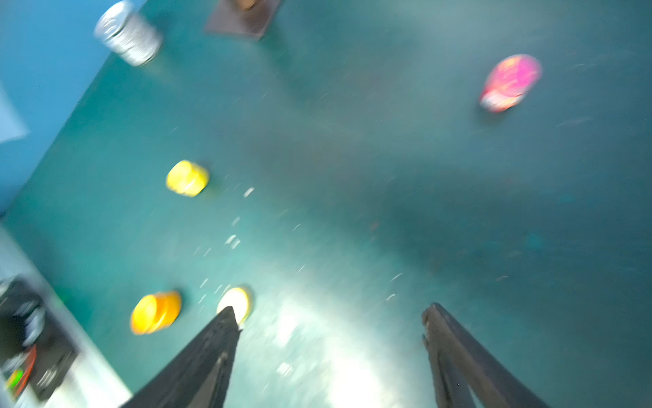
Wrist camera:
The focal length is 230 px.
Point 282,97 to point 71,80, how far (centimetres)? Just the number.
Answer: 49.2
Point 401,253 to point 323,122, how far (centimetres)? Just the number.
Answer: 17.8
Point 214,257 to point 388,242, how far (centimetres)? Just the number.
Answer: 21.7
Of point 71,80 and point 492,187, which is a longer way from the camera?
Answer: point 71,80
What's the z-distance of point 388,242 from the camera (centimetres)? Just the number.
Answer: 24.0
Say how much deeper point 282,97 sits than point 401,253. In centimetres, please. Just the number.
Answer: 10.0
Please tell me the depth of point 214,257 as seen from the camera. In centimetres, please. Just the number.
Answer: 29.2
